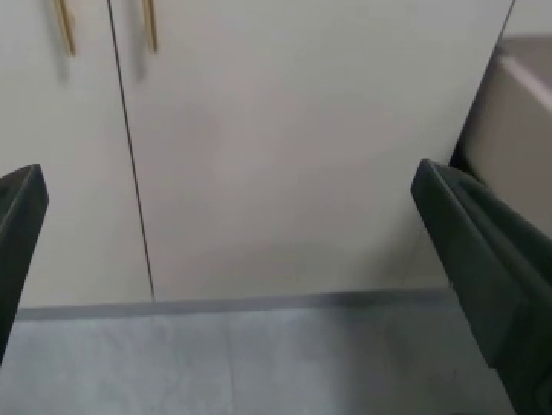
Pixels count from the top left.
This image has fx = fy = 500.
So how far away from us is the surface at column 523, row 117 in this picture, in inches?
approx. 22.9 inches
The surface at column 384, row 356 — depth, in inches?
approx. 35.0 inches
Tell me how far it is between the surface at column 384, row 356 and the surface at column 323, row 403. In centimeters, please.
approx. 14.2 centimeters
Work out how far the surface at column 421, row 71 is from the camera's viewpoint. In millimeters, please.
approx. 587 millimeters
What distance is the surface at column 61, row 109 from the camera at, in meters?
approx. 0.519 meters
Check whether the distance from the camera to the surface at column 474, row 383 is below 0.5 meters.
no
